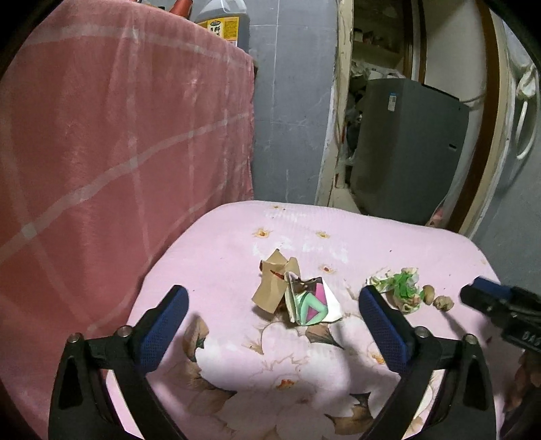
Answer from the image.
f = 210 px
So how far away from us is the spot at pixel (x=334, y=86) in this picture?
1) 0.437 m
2) 0.953 m
3) 2.077 m
Answer: 1)
The spot at pixel (x=374, y=225) is how far from the camera?
1) 0.524 m
2) 0.124 m
3) 0.255 m
Answer: 3)
Which of these two is further from the camera: the spot at pixel (x=183, y=293), the spot at pixel (x=392, y=352)?
1) the spot at pixel (x=392, y=352)
2) the spot at pixel (x=183, y=293)
Answer: 2)
Tell me the distance between the spot at pixel (x=392, y=352) and the spot at pixel (x=183, y=293).
1) 0.036 m
2) 0.107 m
3) 0.052 m
4) 0.074 m
Answer: 2)
Depth estimate for the spot at pixel (x=429, y=237), please.
1) 0.239 m
2) 0.051 m
3) 0.111 m
Answer: 1)
